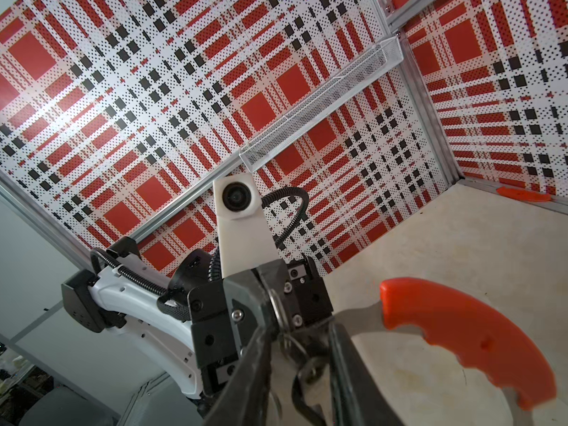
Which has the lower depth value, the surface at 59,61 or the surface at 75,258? the surface at 59,61
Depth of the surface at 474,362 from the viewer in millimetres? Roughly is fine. 110 mm
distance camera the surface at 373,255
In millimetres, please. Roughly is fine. 674 mm
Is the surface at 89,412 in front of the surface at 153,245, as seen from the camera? no
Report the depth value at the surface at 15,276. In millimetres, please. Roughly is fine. 774 mm
